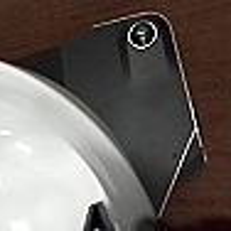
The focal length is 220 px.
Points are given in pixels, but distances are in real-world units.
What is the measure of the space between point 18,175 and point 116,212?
0.075 metres

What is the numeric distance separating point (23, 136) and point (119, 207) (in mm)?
80

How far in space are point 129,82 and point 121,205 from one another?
325 mm

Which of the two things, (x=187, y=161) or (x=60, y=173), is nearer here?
(x=60, y=173)

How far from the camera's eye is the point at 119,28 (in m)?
0.450

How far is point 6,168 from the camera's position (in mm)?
150

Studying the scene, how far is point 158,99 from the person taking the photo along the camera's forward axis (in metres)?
0.413

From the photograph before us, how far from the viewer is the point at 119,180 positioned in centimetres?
12.5

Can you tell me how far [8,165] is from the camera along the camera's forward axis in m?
0.151

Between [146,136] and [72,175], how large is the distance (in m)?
0.264

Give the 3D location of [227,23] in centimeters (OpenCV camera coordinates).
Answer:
(23.9, -20.1, 52.2)

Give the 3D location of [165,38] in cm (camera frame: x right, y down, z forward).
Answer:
(9.2, -14.5, 43.2)

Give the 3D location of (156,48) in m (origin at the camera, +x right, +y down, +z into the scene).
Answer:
(0.074, -0.126, 0.429)

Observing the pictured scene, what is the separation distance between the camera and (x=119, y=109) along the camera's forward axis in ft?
1.390

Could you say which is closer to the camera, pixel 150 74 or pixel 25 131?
pixel 25 131

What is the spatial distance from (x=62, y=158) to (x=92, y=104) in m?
0.289

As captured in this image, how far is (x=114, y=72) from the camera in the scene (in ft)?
1.436

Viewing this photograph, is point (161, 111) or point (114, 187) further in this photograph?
point (161, 111)

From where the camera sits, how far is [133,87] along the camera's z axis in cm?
42.5

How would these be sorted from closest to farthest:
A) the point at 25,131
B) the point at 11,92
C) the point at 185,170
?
the point at 11,92, the point at 25,131, the point at 185,170

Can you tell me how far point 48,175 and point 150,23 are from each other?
37.1 centimetres

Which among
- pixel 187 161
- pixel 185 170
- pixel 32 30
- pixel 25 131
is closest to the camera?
pixel 25 131

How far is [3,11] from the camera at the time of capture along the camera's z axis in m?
0.718
